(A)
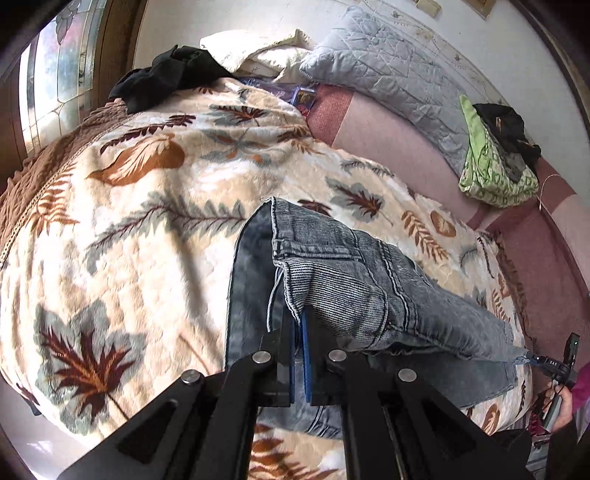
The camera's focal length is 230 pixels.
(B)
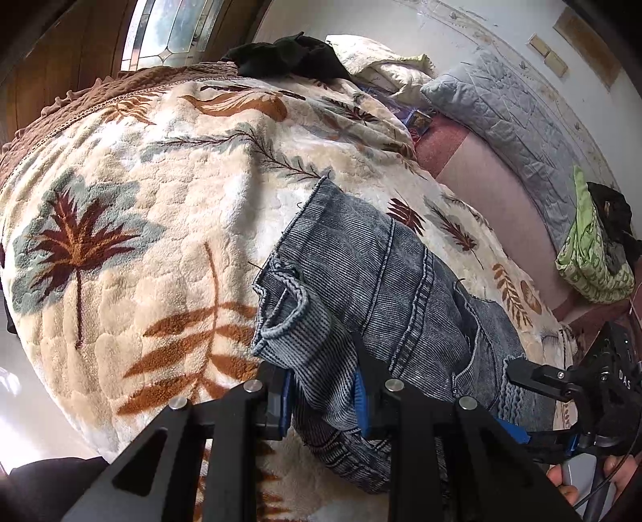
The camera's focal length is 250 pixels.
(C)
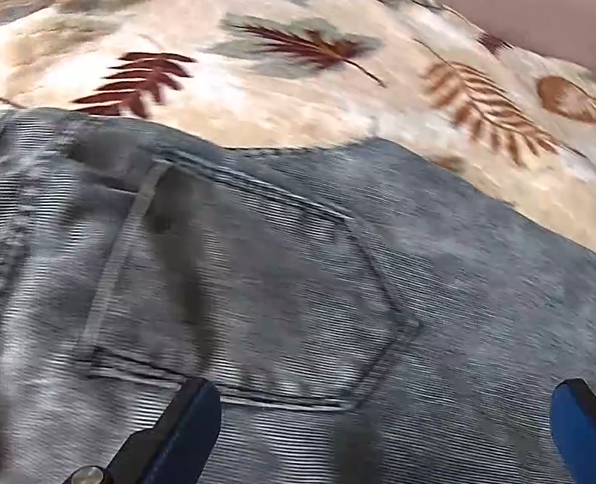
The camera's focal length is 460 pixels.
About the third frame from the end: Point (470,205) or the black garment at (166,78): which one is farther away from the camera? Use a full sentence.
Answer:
Checking point (470,205) against the black garment at (166,78), the farther from the camera turns out to be point (470,205).
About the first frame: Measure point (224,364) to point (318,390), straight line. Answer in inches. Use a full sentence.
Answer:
The vector from point (224,364) to point (318,390) has a length of 5.2 inches.
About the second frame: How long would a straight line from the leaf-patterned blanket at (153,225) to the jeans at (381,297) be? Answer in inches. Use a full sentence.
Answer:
The straight-line distance between the leaf-patterned blanket at (153,225) and the jeans at (381,297) is 6.2 inches.
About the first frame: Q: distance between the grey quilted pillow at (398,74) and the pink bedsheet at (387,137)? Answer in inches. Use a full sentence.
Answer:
Measured point to point, the grey quilted pillow at (398,74) and the pink bedsheet at (387,137) are 8.1 inches apart.
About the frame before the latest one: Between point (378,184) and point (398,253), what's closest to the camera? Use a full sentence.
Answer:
Of the two, point (378,184) and point (398,253), the one nearest the camera is point (398,253).
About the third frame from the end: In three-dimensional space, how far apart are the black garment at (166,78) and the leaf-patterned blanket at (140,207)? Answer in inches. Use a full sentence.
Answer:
The black garment at (166,78) and the leaf-patterned blanket at (140,207) are 16.5 inches apart.
